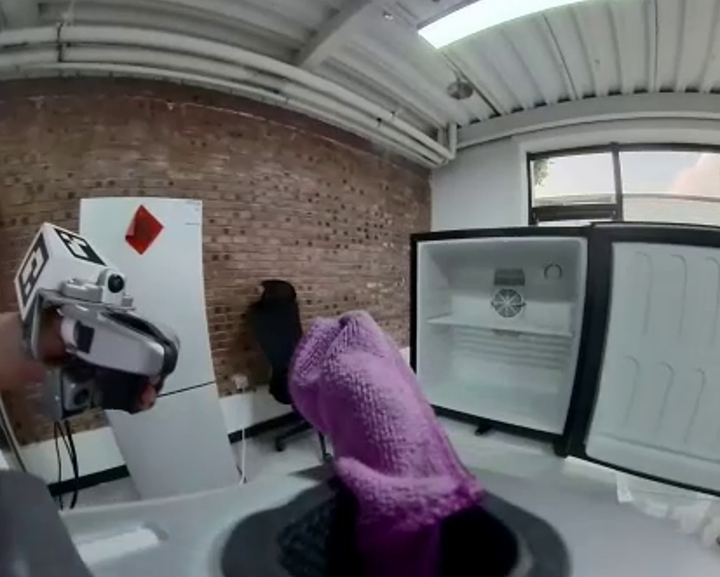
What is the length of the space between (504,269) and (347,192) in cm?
193.4

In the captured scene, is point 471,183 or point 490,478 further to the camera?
point 471,183

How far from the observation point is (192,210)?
1.085 metres

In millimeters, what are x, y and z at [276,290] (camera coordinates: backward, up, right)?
(-1697, -4, -541)

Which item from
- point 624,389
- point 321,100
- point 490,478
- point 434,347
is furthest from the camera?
point 321,100

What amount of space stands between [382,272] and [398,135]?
1311 mm

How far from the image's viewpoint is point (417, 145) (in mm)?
2457

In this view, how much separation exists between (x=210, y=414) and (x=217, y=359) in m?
0.632

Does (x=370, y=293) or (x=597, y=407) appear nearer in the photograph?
(x=597, y=407)

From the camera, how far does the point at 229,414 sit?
1.647m

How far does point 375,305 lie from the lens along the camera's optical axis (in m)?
2.603

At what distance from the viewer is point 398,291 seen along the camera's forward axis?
9.251ft

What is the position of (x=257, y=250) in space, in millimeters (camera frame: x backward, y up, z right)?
(-1851, 280, -726)

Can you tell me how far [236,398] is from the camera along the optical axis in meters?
1.697

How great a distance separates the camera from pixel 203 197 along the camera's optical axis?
5.284ft

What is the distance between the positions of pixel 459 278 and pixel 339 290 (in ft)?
5.369

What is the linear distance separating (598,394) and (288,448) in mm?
1685

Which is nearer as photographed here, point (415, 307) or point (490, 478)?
point (490, 478)

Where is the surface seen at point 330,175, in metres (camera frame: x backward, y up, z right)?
(-2.219, 0.964, -0.261)

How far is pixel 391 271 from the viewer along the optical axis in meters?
2.737

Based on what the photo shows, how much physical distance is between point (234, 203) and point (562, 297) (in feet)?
6.243

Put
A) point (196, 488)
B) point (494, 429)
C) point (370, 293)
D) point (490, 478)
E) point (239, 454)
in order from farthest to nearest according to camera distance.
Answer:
point (370, 293)
point (239, 454)
point (196, 488)
point (494, 429)
point (490, 478)

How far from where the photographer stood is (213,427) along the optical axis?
1098 millimetres
